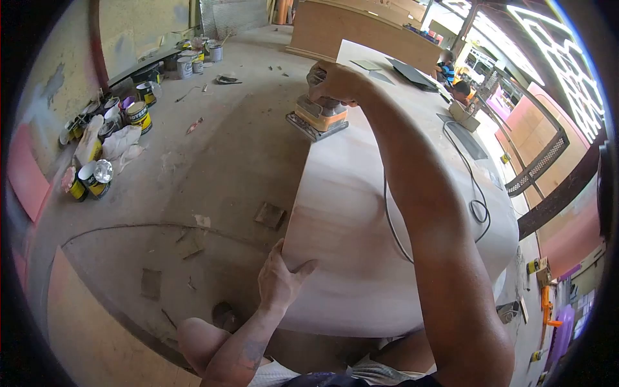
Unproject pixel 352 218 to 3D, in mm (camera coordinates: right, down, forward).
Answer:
(80, 52, 367)

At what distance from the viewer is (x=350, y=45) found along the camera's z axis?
1.025 metres

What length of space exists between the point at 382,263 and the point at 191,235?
784mm

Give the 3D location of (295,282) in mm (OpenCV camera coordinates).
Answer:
(-30, 186, 369)

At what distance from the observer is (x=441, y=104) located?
0.814 metres

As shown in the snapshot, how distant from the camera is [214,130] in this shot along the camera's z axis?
1.169 meters

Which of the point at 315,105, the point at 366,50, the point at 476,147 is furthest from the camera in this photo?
the point at 366,50

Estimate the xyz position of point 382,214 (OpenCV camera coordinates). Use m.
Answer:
(0.141, 0.047, 0.372)

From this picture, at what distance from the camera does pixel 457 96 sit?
1464mm

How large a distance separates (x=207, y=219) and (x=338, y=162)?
718mm

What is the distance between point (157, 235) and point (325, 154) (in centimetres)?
82.7

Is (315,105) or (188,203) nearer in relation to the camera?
(315,105)

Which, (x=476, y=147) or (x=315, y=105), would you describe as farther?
(x=476, y=147)

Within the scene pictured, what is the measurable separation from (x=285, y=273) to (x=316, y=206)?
0.153 metres

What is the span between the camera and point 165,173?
2.918 ft

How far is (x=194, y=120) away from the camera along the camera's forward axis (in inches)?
45.99

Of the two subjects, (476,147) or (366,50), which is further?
(366,50)

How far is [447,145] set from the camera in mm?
568

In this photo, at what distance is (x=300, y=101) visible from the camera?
1.276 feet

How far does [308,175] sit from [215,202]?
27.97 inches

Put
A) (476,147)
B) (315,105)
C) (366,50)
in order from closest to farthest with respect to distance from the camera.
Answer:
(315,105), (476,147), (366,50)

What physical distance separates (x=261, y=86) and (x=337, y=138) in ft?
4.949

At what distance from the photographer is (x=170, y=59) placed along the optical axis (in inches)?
57.04
